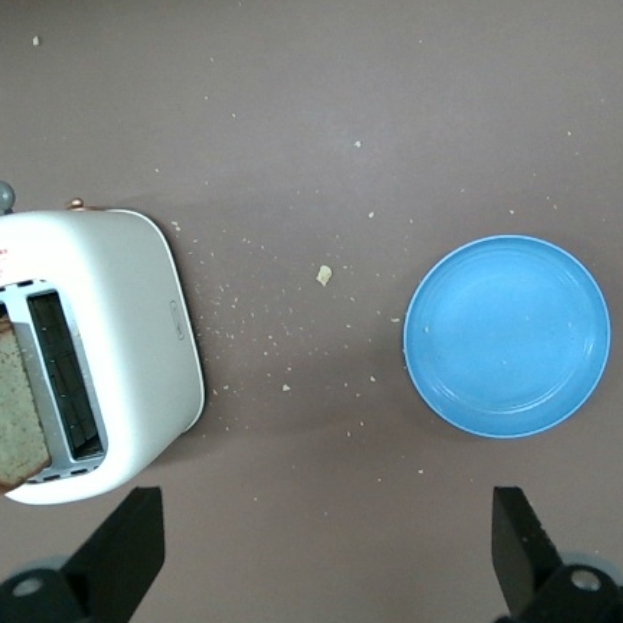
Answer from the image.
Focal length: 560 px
Operator: When packing items in order from the camera's right side to its left side, would the gripper be packed after the toaster?
[1] no [2] yes
Robot: [1]
Operator: Suppose a robot drags the toaster a little to the left. Relative to the image, is that away from the centre or toward the centre?
[1] toward the centre [2] away from the centre
Robot: [2]
Operator: Panning which way, right or left, would be sensible if you want the blue plate at pixel (506,320) centred in the shot?
[1] left [2] right
Robot: [2]
